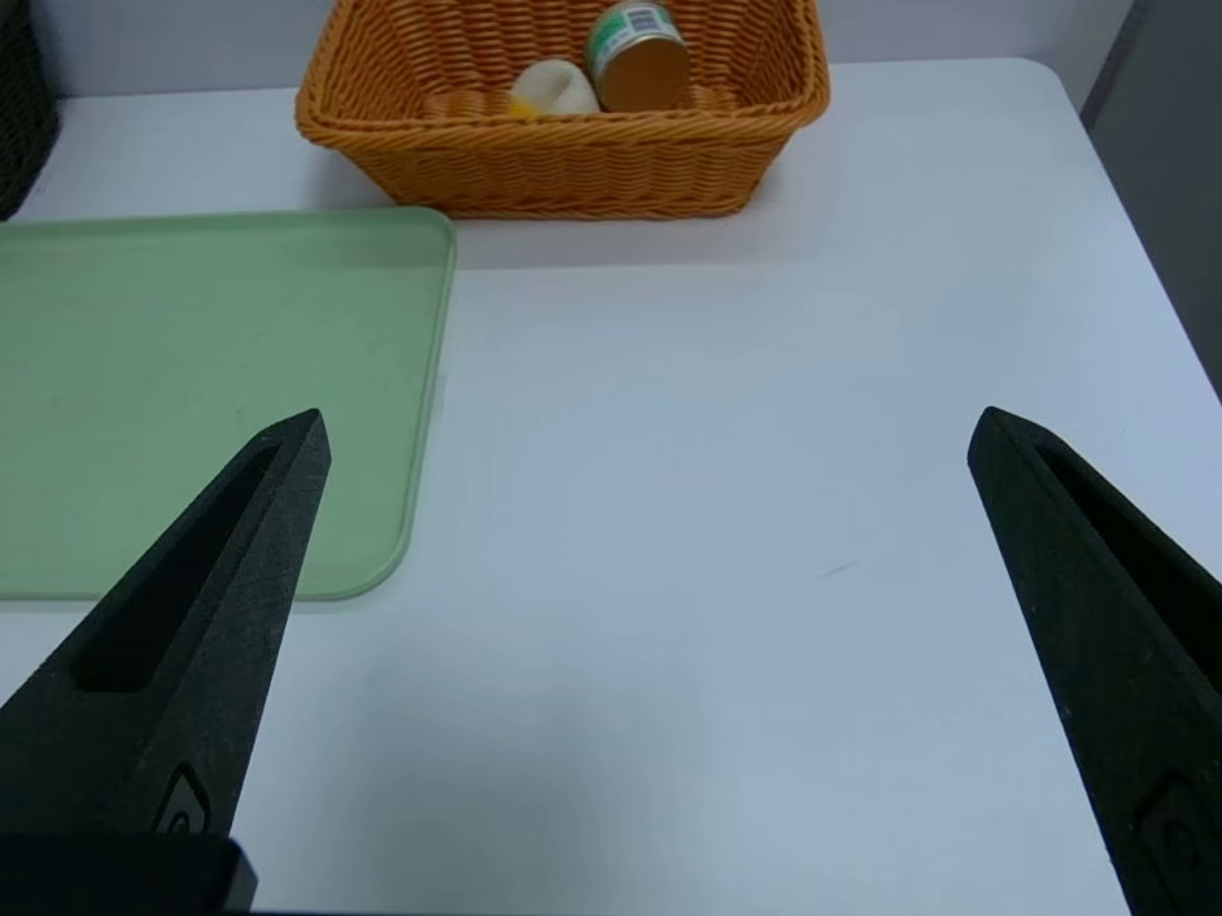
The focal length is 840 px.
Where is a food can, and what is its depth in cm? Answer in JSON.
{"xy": [638, 49], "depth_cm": 51.1}
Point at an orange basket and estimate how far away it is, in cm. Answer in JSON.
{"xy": [419, 60], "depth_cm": 58.3}
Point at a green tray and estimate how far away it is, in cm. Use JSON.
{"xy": [51, 365], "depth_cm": 48.5}
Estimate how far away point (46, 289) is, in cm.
52.1
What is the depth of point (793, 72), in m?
0.472
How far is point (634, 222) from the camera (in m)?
0.523
